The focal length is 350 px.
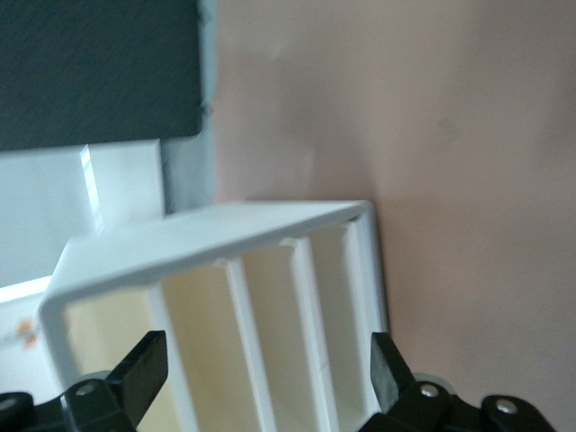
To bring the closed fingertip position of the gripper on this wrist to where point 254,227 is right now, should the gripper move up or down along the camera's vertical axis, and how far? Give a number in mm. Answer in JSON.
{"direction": "up", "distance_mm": 55}

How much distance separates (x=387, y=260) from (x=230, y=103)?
1.294 ft

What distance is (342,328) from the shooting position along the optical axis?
14.44 inches

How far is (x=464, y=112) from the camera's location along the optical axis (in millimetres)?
261

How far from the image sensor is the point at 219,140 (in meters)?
0.674

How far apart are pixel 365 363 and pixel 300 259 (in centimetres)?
15.3

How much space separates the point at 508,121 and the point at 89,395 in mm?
275

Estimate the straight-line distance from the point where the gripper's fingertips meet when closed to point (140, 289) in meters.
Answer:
0.133

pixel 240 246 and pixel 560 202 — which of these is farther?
pixel 240 246

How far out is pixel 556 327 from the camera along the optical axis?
236mm

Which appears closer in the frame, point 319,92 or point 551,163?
point 551,163

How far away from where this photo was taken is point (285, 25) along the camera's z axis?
42.4cm

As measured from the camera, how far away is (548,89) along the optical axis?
214 millimetres

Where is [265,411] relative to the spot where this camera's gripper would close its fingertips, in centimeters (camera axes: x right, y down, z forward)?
(-1.2, 11.2, 15.1)

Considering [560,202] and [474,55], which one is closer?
[560,202]

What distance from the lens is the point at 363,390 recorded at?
38.9 centimetres

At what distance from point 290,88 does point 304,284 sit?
0.833 ft

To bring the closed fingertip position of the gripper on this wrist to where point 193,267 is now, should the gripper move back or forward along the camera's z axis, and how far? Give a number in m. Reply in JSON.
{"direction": "forward", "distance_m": 0.105}

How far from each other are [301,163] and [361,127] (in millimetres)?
118

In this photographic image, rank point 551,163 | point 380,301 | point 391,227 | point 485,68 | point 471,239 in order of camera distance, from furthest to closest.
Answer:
point 380,301
point 391,227
point 471,239
point 485,68
point 551,163

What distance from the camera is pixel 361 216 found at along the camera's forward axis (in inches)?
14.02

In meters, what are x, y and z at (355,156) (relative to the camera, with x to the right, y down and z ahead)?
(0.069, -0.067, 0.368)

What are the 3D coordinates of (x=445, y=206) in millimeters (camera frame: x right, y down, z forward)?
(129, -11, 291)

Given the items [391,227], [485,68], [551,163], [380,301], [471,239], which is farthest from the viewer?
[380,301]

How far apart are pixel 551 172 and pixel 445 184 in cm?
7.7

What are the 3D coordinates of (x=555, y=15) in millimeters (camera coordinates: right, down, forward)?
(156, -120, 204)

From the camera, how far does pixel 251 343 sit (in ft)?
0.997
